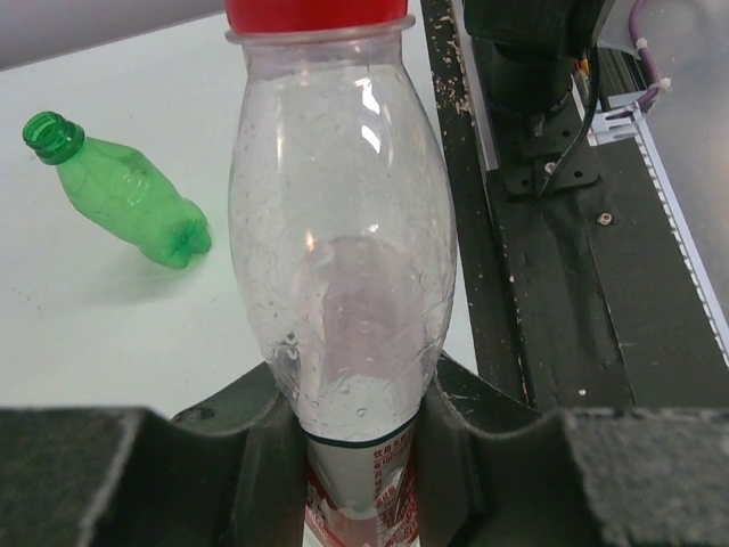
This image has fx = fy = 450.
**If a claw at its widest opening fit the green bottle seen at (115,187) with no room to spare, could it pick up the green cap seen at (51,136)?**
Yes

**With only a small cloth at hand, which would be harder to cover completely, the green cap seen at (51,136) or the green bottle seen at (115,187)?**
The green bottle

**Cropping away the half of the image with the green cap seen at (51,136), which half would be kept, left or right?**
Right

